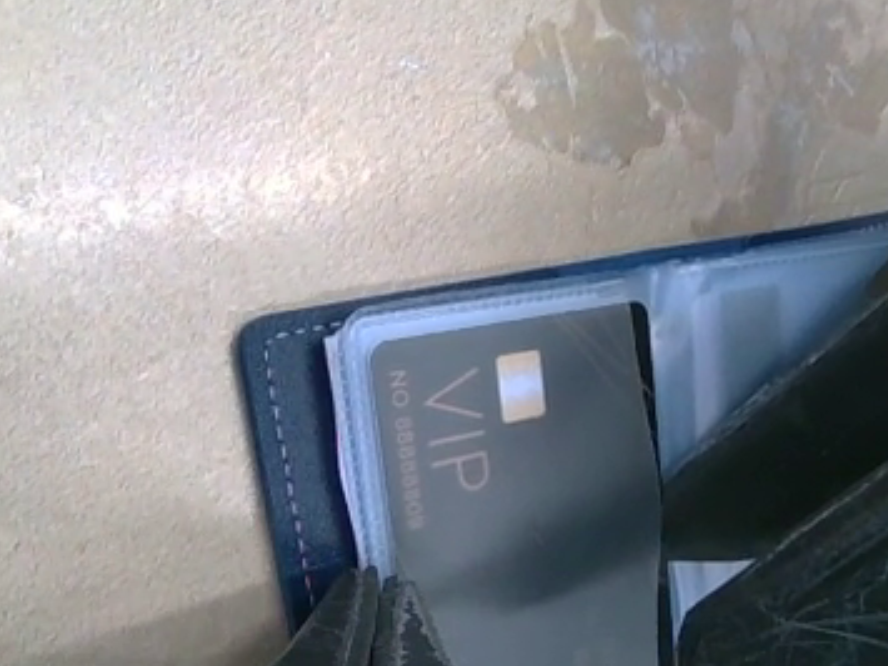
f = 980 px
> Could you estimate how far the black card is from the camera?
about 16.2 centimeters
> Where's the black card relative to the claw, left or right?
right
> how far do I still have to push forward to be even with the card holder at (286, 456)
about 1.5 centimeters
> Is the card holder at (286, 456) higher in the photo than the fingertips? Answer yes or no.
yes
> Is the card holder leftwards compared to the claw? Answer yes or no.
yes
